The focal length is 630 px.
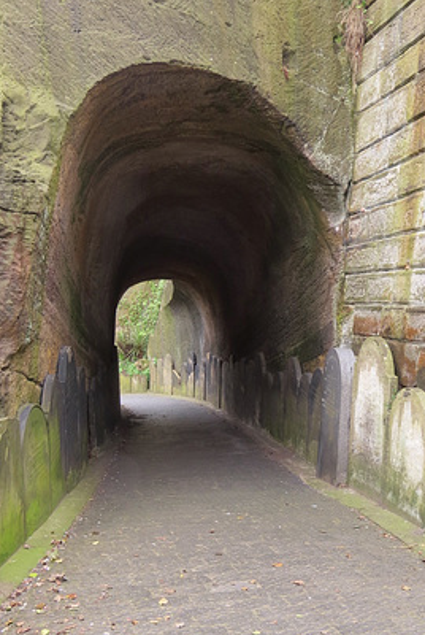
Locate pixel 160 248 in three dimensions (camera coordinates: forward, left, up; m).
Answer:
(15.99, 1.31, 1.71)

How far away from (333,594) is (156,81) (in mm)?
5548

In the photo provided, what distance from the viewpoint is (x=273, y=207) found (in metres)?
9.70

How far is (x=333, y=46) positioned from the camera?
7481 millimetres

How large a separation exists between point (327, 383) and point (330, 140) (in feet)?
9.13

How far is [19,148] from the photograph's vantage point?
575 cm

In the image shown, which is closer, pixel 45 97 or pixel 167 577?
pixel 167 577

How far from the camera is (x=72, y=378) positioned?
7.55m

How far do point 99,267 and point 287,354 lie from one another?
3.49 metres

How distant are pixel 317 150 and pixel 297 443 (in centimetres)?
399

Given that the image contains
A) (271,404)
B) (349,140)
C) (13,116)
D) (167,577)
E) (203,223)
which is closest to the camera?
(167,577)

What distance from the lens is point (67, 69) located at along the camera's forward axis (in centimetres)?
625

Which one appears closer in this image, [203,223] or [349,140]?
[349,140]

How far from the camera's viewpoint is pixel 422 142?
19.7ft

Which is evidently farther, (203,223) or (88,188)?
(203,223)

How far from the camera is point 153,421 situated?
1502cm

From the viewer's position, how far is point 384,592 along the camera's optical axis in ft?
13.2

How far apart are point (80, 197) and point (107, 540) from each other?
418cm

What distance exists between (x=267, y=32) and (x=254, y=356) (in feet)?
21.7

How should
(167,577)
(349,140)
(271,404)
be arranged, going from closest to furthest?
(167,577) → (349,140) → (271,404)

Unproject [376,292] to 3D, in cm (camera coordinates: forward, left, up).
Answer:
(683, -173, 24)

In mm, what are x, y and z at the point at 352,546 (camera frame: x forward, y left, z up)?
(4969, -1126, -1841)

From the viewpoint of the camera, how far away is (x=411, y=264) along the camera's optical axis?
20.0 feet
